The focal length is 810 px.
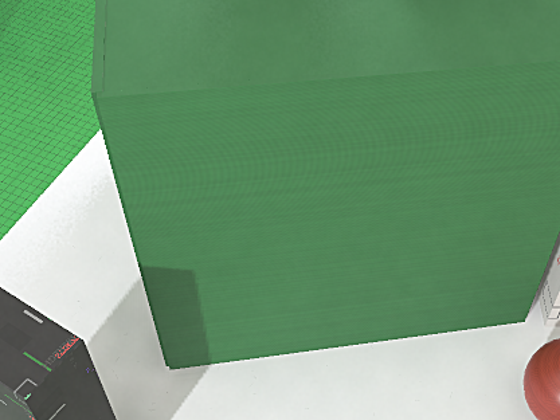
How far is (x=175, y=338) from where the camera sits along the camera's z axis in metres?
0.613

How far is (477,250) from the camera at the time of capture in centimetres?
57.1

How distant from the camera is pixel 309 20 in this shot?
461 mm

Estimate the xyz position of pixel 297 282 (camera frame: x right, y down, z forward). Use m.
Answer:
(0.012, 0.051, 0.575)

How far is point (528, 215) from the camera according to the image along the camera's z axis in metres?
0.545

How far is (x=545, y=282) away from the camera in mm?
653

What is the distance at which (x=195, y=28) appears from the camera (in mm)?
457

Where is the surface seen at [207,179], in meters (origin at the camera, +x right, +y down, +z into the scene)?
(-0.042, -0.018, 0.481)

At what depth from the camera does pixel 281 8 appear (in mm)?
468

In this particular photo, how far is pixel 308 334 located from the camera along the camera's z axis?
0.633 meters

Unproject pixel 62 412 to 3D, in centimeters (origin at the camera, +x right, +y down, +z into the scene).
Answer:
(-12.1, 11.4, 47.8)

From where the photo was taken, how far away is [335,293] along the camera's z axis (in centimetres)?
59.2
